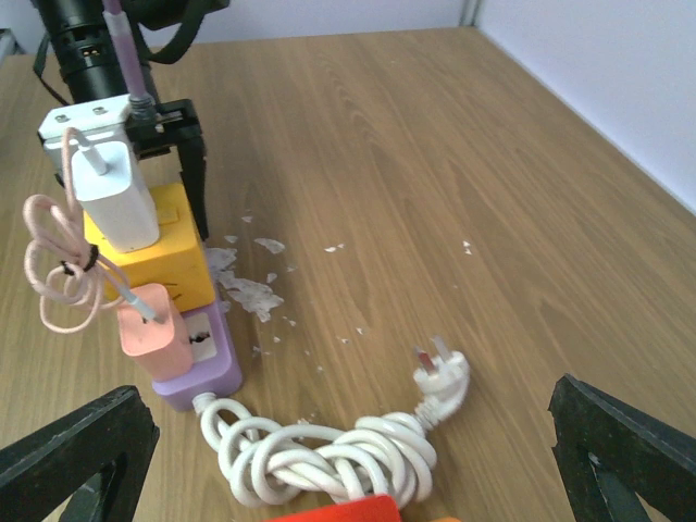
The left/right displacement of the purple power strip at [215, 372] relative to the tool tip is 8.2 cm left.
To line the gripper up with the yellow socket block at [172, 263], it needs to move 10.3 cm left.
The yellow socket block at [172, 263] lies ahead of the gripper tips, along the gripper axis, by 14.9 cm.
